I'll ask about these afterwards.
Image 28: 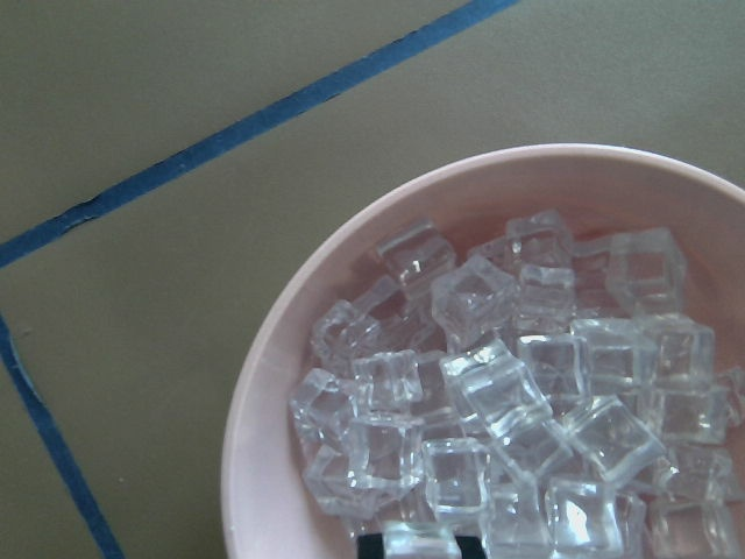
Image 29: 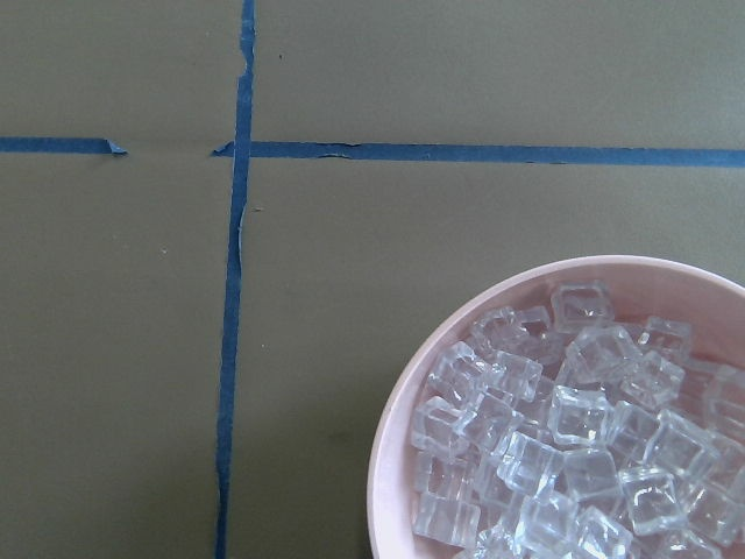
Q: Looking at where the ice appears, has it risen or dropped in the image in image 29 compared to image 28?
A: dropped
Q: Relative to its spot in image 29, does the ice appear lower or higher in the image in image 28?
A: higher
